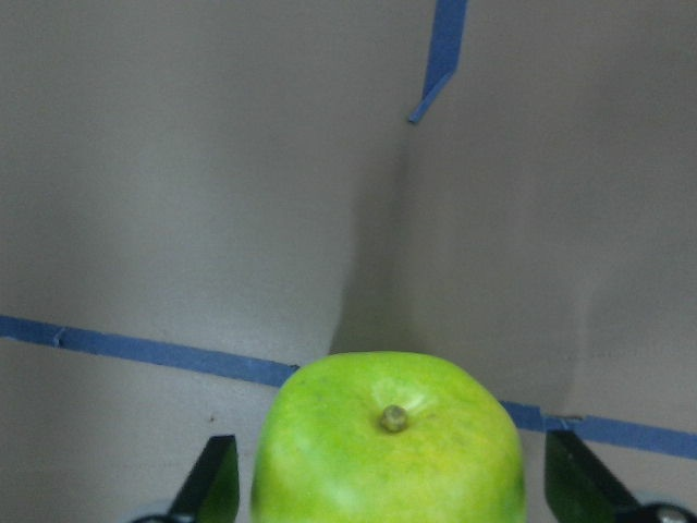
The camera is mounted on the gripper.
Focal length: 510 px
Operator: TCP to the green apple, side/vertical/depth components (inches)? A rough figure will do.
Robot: 0 inches left, 1 inch up, 1 inch back
